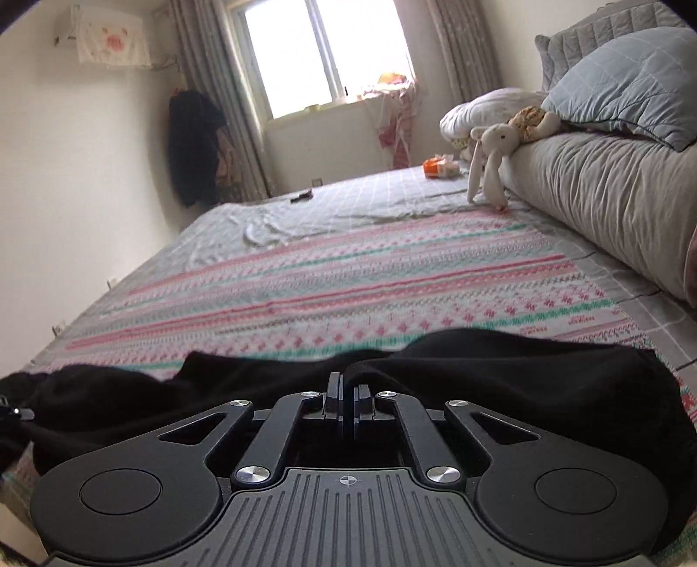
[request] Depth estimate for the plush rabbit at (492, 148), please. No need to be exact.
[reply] 67cm
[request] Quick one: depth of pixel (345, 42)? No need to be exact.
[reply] 203cm
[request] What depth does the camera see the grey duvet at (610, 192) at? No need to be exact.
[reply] 33cm
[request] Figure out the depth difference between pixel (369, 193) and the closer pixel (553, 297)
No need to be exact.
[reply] 83cm
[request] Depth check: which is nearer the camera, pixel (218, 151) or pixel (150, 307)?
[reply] pixel (150, 307)
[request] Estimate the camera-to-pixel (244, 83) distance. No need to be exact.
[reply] 207cm
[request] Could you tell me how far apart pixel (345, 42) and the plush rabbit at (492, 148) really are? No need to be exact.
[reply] 224cm
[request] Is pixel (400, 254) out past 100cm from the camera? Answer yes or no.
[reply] no
